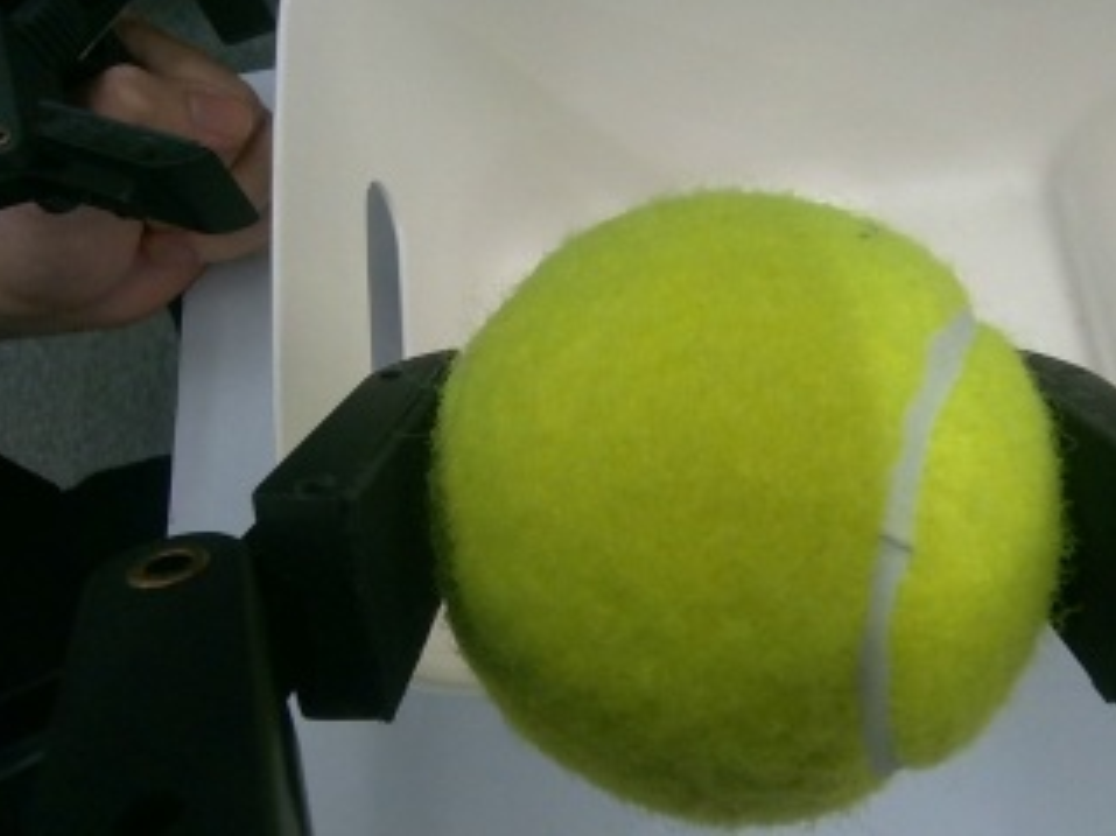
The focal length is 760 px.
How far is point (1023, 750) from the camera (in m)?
0.250
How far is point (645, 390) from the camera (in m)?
0.066
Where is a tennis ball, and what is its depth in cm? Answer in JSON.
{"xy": [746, 473], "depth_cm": 6.4}
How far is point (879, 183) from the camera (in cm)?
30.1
